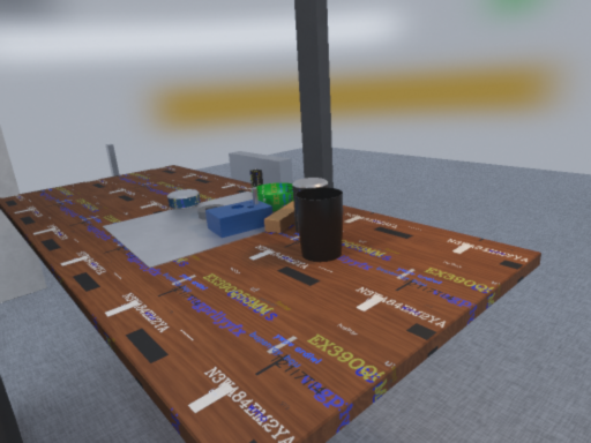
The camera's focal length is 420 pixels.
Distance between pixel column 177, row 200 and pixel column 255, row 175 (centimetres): 24.0
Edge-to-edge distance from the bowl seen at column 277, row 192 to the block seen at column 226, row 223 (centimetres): 1.9
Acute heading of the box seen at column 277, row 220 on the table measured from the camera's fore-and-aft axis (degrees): 27
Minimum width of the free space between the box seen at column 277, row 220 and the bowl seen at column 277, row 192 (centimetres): 1.0
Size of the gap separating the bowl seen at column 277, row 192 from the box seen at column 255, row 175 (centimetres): 11.1
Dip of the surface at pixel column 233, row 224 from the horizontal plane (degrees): 90
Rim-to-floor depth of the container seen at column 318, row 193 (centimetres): 11.5
